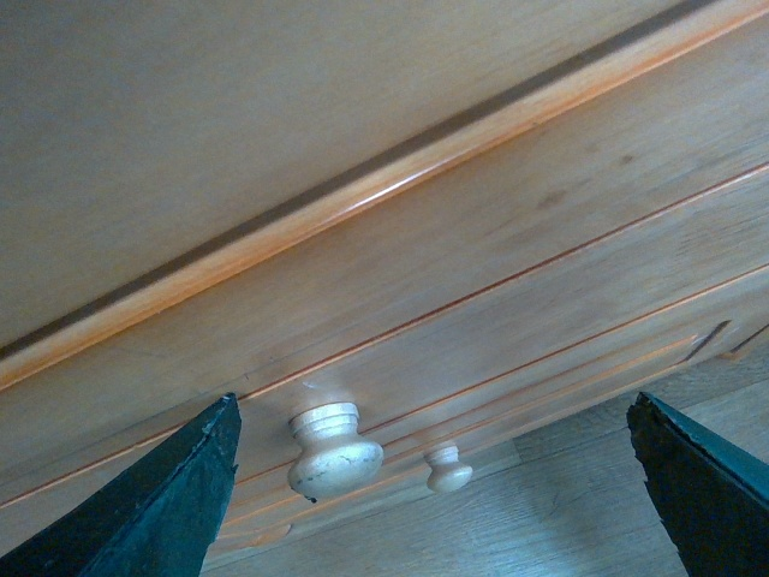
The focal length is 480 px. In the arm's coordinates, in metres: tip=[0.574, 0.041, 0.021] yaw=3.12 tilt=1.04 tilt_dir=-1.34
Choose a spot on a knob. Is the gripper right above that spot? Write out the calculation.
Knob: at (332, 447)
Spot straight below the gripper: (553, 501)
Error right in the picture: about -0.026 m
Error up in the picture: about -0.008 m (measured parallel to the ground, though from here the point appears above the landing spot)
Picture right, in the arm's axes = (cos(yaw), sin(yaw)) = (cos(3.12), sin(3.12)) = (-1.000, 0.022)
Picture up, in the arm's axes = (-sin(yaw), cos(yaw)) = (-0.022, -1.000)
Move = error right * picture right + error up * picture up = -0.026 * (-1.000, 0.022) + (-0.008) * (-0.022, -1.000) = (0.026, 0.007) m
Target = tip + move = (0.574, 0.041) + (0.026, 0.007) = (0.600, 0.048) m
Length of the move = sqrt(0.026^2 + 0.007^2) = 0.027 m
Lined up (within 0.02 m)? 0.027 >= 0.02, so no
